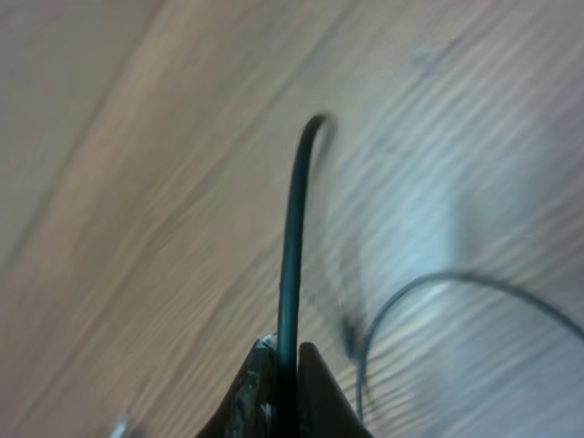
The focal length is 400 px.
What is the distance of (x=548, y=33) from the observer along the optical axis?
253 millimetres

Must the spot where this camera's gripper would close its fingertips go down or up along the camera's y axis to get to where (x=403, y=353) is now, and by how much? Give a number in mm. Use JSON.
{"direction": "down", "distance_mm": 69}

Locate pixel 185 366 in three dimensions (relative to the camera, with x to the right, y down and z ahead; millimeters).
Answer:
(-107, 149, 398)

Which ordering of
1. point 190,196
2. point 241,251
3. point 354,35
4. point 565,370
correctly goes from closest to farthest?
1. point 565,370
2. point 354,35
3. point 241,251
4. point 190,196

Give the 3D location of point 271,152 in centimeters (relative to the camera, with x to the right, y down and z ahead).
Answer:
(-1.8, -5.8, 34.6)

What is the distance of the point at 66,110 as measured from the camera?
1.378 ft

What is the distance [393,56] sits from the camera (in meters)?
0.297

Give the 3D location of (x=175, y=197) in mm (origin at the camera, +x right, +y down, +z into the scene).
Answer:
(-116, -21, 396)

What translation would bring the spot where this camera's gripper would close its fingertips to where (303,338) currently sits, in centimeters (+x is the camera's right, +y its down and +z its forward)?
(0.9, 6.8, 24.3)

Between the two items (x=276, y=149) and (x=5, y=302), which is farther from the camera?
(x=5, y=302)

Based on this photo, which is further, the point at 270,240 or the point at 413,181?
the point at 270,240

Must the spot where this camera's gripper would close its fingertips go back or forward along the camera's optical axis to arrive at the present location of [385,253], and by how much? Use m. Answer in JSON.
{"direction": "forward", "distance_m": 0.210}

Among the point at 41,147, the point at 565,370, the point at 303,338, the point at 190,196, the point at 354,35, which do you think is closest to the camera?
the point at 565,370

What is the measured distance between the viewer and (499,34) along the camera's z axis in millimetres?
265

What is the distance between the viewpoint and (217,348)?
379 millimetres

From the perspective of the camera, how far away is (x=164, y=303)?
40.7cm

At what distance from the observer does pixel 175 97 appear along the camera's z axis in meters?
0.391

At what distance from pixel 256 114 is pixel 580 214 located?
256 millimetres

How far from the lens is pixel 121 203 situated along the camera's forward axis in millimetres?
430

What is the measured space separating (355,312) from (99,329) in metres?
0.309

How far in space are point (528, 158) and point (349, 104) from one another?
134 mm

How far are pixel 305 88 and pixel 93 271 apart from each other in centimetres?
32.0

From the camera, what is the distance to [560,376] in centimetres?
25.7

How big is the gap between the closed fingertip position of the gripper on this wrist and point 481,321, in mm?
229

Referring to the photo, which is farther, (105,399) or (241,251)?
(105,399)

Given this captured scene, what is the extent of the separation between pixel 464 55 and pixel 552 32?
0.054m

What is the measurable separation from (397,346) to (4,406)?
56.0cm
